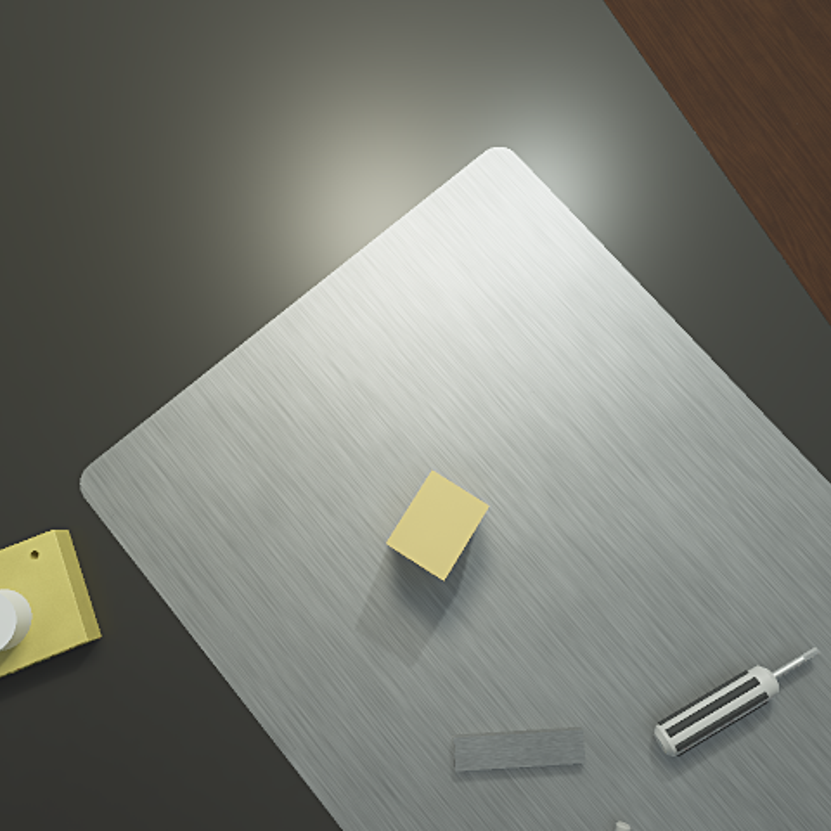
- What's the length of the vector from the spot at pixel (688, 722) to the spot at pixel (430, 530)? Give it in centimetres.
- ~18 cm
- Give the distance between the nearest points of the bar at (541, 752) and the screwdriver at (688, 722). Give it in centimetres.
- ~4 cm
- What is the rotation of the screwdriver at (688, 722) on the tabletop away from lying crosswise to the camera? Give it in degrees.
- ~28°
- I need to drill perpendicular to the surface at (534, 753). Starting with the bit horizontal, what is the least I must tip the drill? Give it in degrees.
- ~90°
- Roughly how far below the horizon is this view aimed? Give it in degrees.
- ~80°
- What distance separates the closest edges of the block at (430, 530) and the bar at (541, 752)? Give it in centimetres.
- ~9 cm
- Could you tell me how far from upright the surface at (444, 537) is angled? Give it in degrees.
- ~90°
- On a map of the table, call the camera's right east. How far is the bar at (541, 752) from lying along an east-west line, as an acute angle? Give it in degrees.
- ~3°
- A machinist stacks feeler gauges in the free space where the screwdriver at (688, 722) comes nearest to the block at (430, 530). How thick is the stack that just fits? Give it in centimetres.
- ~15 cm
